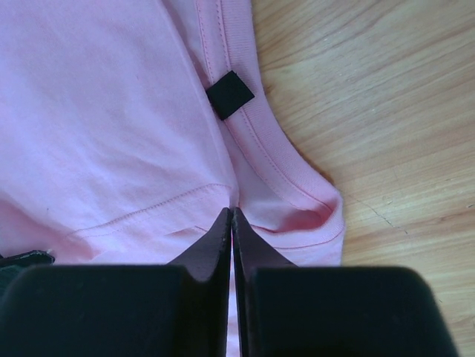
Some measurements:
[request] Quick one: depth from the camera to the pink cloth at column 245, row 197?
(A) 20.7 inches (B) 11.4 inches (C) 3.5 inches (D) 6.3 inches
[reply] D
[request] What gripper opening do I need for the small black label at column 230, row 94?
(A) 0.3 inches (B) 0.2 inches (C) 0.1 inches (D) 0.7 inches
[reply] D
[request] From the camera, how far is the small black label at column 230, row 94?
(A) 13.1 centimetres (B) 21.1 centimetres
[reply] A
